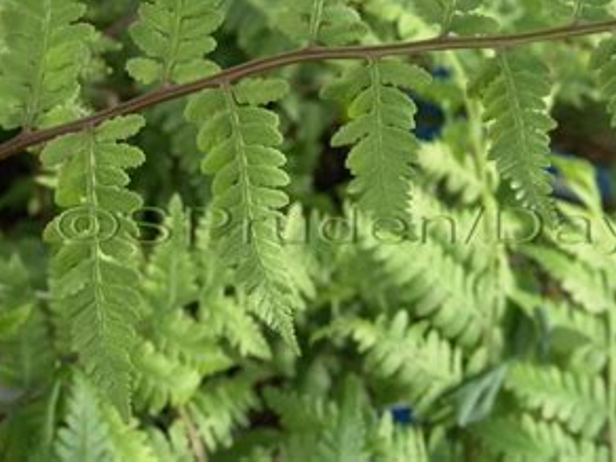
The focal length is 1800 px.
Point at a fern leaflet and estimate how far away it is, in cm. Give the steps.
Pixel: (98, 252)
Edges: (91, 129), (123, 414)
Apparent span = sqrt((123 - 91)^2 + (414 - 129)^2) = 287 px
Physical span ≈ 6.2 cm
Depth = focal length * physical span / apparent span = 1800 * 6.2 / 287 = 38.9 cm
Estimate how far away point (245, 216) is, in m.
0.393
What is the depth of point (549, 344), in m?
0.511
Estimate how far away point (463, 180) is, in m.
0.523
